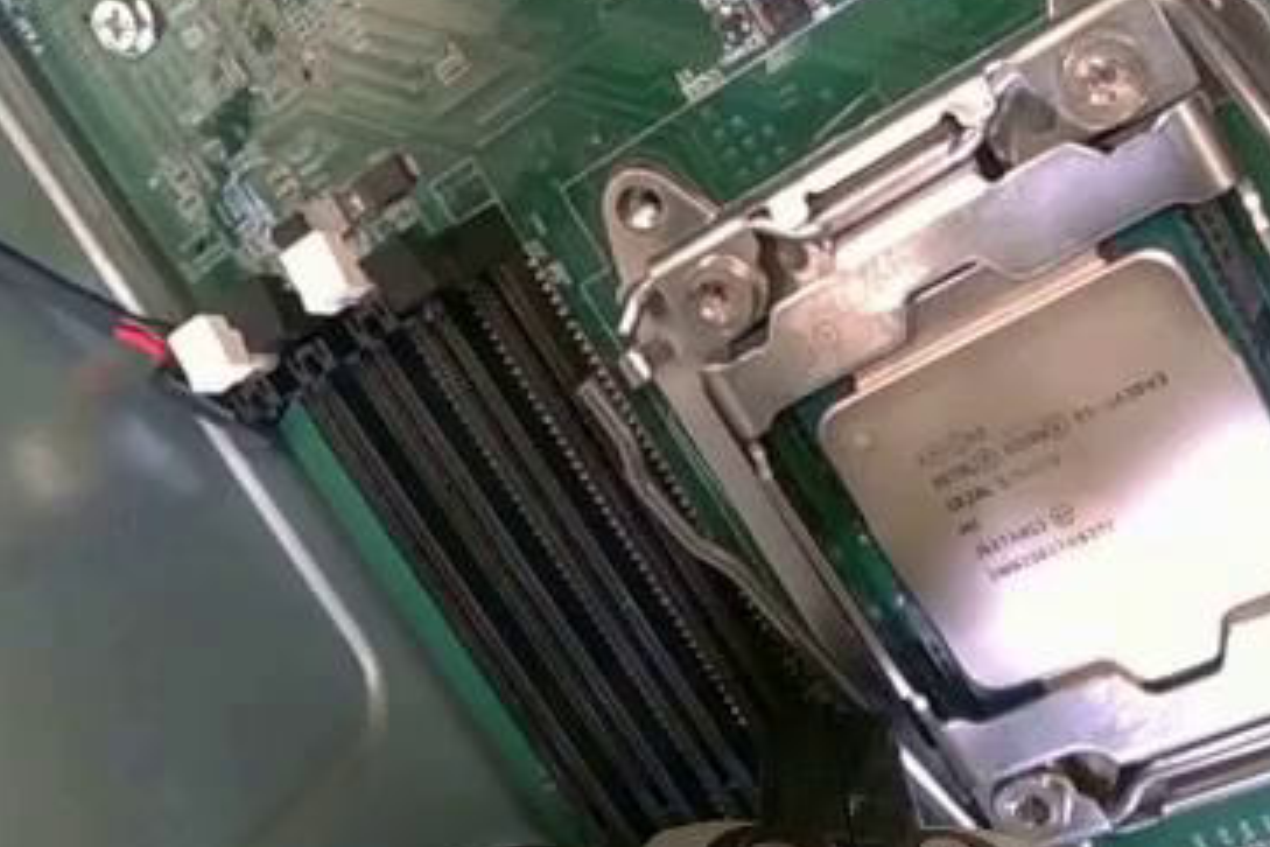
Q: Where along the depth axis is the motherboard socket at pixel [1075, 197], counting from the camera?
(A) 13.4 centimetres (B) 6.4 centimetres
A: A
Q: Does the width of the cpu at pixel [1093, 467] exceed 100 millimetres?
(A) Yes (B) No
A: B
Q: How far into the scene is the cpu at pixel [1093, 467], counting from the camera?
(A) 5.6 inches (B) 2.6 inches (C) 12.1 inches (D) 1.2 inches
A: A
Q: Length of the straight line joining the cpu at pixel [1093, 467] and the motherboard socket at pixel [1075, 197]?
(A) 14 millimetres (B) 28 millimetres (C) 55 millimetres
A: B
